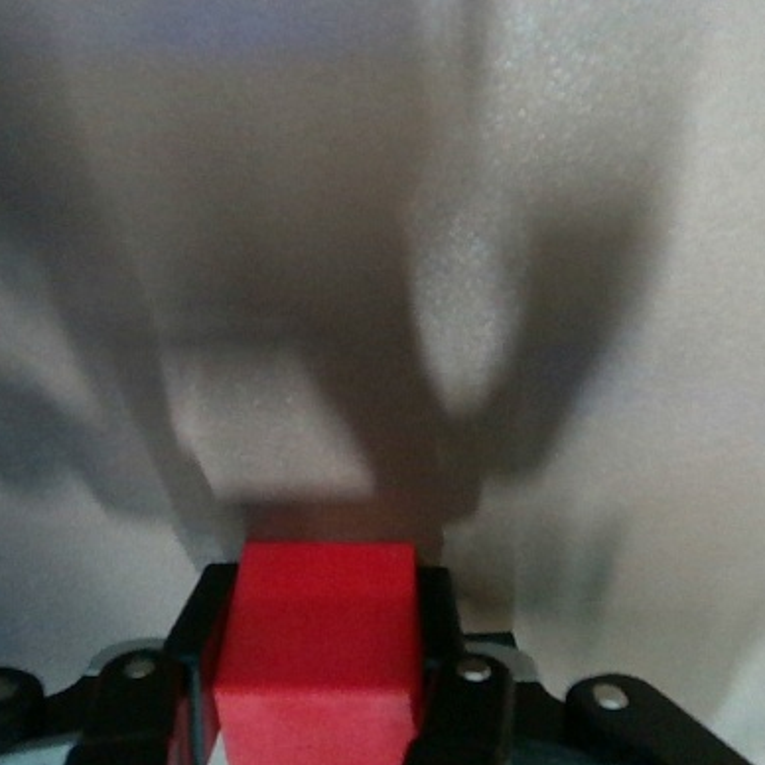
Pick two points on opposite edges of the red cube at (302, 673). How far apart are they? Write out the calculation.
Actual size ≈ 3.4 cm
Endpoints: (215, 673), (420, 673)
Size in pixels = 420 − 215 = 205 px
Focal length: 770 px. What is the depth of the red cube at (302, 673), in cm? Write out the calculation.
Depth = focal length × actual size ÷ size in pixels = 770 × 3.4 ÷ 205 = 12.8 cm
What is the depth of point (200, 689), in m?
0.124
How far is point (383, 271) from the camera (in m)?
0.118
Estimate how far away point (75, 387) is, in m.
0.133
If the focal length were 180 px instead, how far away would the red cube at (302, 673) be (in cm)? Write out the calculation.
Depth = focal length × actual size ÷ size in pixels = 180 × 3.4 ÷ 205 = 3.0 cm
